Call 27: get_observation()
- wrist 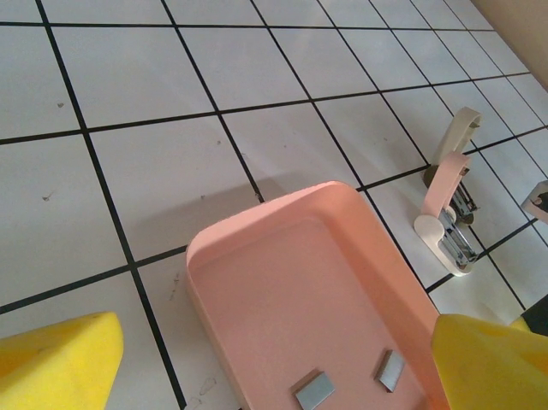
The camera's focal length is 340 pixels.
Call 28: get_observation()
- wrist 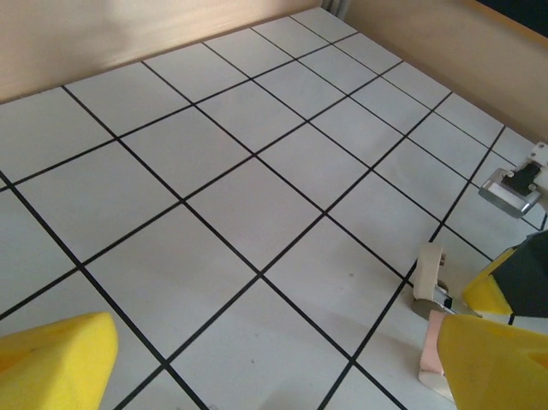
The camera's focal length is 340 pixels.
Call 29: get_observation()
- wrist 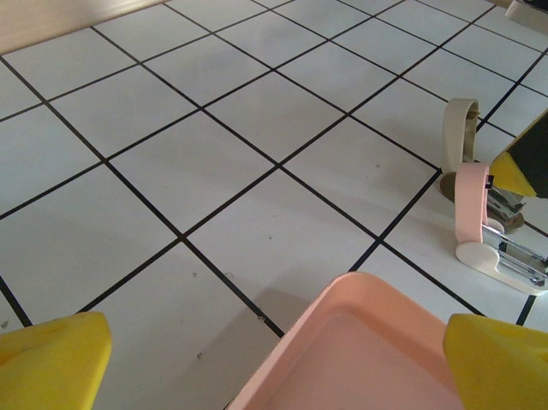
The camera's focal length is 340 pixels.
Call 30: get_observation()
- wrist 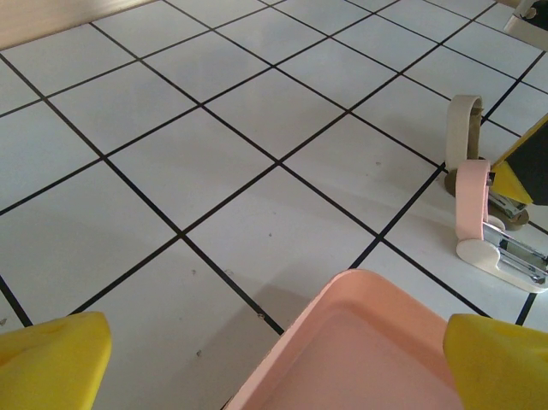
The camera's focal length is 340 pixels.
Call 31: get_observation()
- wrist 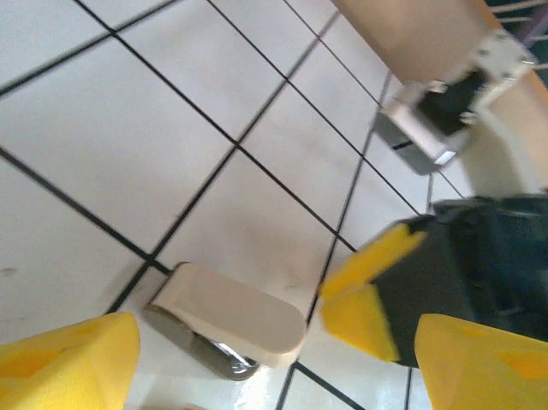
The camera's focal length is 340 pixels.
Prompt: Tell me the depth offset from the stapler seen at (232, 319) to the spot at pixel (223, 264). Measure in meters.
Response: 0.056m.

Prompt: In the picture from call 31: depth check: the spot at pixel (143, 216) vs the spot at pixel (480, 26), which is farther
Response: The spot at pixel (480, 26).

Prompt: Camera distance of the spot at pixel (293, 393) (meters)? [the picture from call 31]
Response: 0.186m.

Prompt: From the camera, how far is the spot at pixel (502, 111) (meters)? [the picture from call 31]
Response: 0.492m.

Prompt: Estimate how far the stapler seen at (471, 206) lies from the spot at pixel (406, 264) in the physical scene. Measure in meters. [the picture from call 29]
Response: 0.058m.

